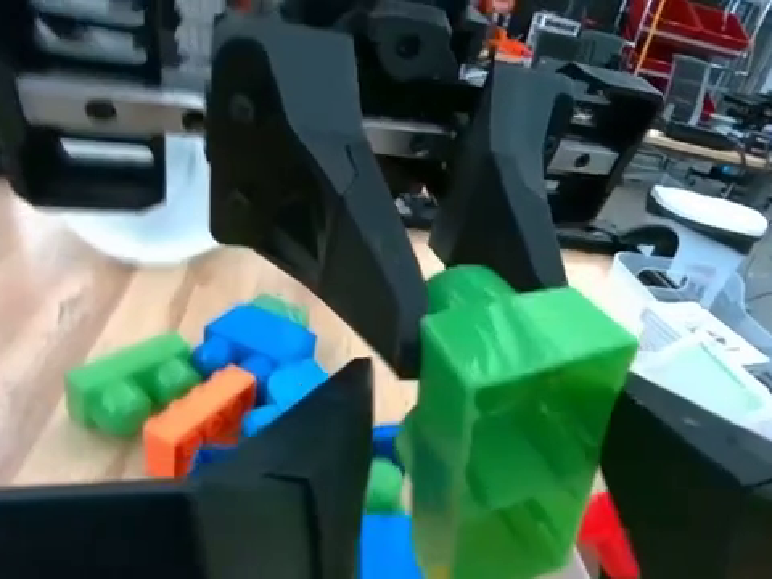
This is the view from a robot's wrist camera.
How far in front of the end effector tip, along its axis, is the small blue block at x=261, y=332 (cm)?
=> around 21.8 cm
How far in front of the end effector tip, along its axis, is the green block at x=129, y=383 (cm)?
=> around 15.5 cm
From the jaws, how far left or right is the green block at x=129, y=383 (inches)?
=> left by 7.2 in
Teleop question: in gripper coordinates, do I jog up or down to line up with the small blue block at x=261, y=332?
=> down
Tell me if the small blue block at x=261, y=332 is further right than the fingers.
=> no
